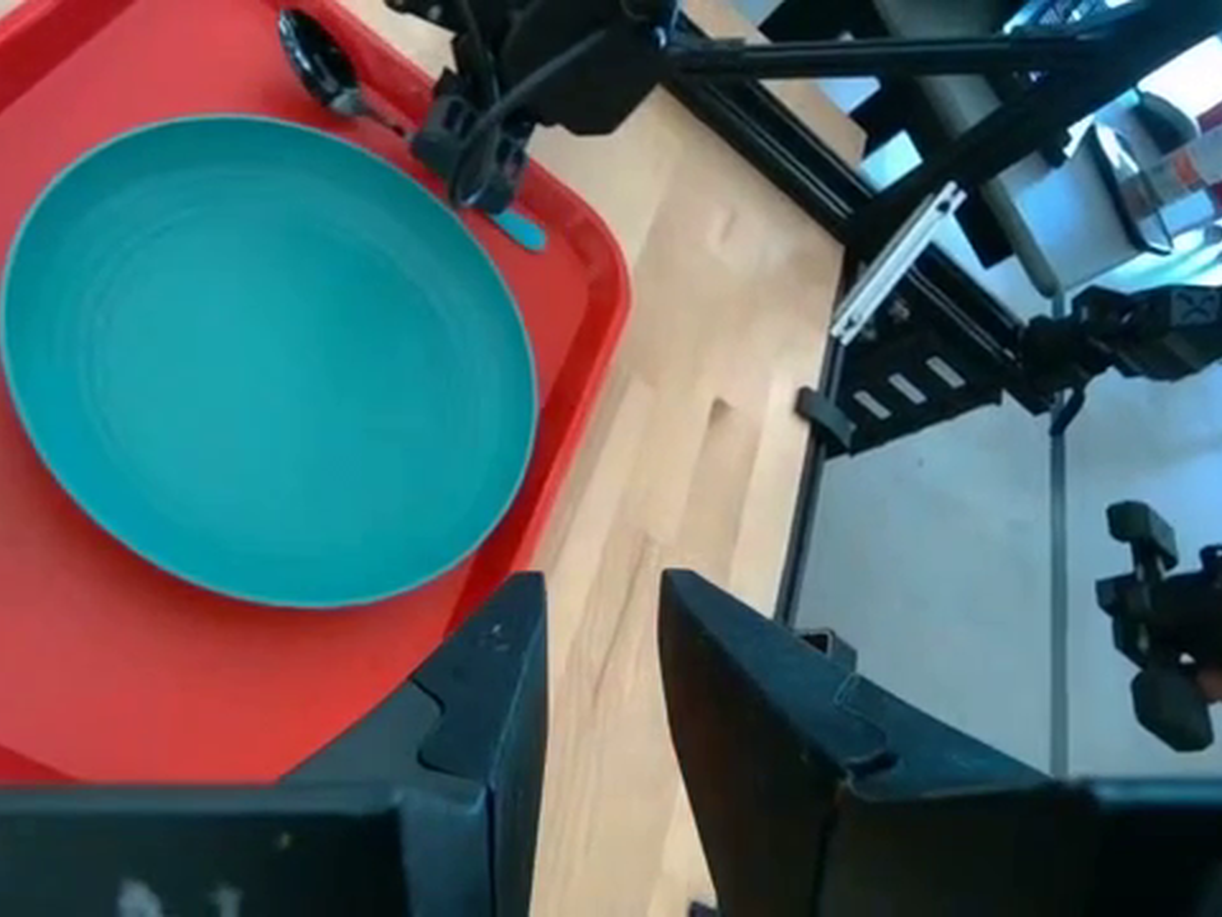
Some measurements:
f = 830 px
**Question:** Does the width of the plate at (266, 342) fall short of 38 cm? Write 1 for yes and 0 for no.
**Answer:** 1

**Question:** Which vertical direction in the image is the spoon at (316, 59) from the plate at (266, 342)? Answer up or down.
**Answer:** up

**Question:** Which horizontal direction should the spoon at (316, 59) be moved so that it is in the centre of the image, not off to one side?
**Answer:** right

